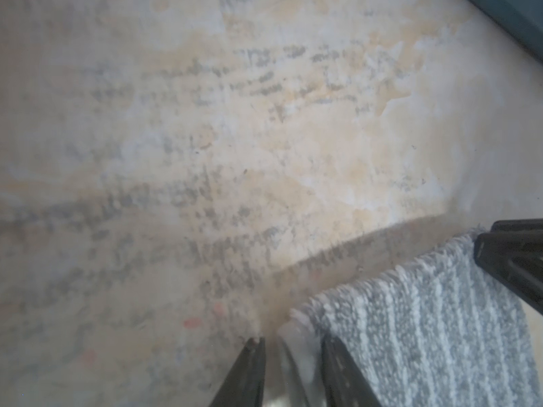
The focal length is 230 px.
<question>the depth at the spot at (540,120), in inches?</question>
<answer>About 6.1 inches.</answer>
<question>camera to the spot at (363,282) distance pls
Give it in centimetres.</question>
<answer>About 9.6 centimetres.</answer>
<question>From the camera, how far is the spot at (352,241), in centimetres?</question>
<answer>About 10.7 centimetres.</answer>
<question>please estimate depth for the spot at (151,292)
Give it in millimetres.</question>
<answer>About 83 millimetres.</answer>
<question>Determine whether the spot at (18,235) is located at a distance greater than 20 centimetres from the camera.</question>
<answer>No.</answer>
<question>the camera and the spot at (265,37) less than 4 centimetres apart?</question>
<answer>No.</answer>
